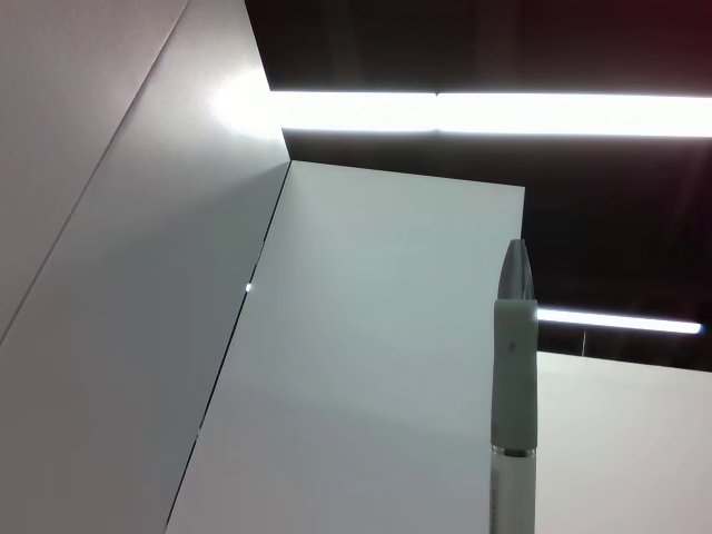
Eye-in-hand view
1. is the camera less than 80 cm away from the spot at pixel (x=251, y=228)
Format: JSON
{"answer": false}
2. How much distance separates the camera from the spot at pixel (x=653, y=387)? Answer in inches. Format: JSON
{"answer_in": 125.1}
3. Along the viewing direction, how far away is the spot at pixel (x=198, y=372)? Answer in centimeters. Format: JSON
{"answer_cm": 90.9}
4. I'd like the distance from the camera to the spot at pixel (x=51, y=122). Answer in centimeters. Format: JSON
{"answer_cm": 58.0}
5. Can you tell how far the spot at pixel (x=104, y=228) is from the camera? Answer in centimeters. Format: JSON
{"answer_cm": 66.9}
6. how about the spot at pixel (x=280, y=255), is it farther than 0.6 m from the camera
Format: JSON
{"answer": true}
